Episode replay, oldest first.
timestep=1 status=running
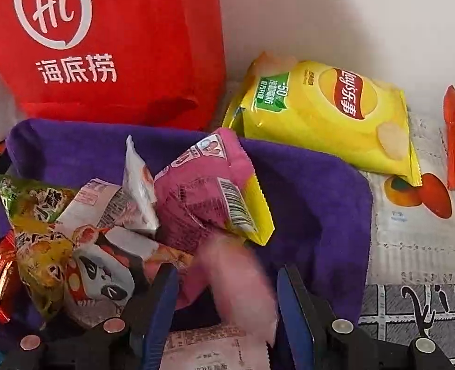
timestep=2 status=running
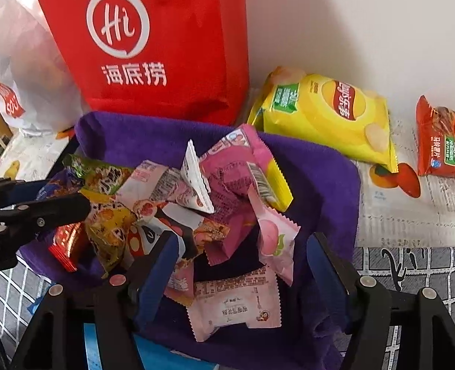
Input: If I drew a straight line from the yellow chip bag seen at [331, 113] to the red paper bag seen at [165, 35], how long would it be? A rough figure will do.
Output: 193 mm
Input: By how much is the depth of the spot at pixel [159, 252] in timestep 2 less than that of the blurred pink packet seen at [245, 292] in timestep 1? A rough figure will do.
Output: 59 mm
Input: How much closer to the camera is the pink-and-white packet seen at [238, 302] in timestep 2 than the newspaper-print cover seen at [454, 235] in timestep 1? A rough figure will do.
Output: 46 mm
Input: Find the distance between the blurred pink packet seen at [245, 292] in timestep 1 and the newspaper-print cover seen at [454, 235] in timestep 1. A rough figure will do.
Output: 210 mm
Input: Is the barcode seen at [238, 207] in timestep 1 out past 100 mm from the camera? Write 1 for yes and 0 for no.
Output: 1
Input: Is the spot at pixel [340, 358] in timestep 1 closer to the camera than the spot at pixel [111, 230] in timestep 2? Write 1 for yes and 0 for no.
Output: 1
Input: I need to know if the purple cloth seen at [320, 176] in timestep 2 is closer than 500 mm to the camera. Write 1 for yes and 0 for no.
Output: 1
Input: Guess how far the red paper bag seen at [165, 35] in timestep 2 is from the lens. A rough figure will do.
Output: 168 mm
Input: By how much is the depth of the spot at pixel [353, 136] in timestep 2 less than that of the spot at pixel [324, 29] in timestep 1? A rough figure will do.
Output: 47 mm
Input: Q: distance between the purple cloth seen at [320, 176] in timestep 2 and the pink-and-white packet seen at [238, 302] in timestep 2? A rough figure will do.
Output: 138 mm
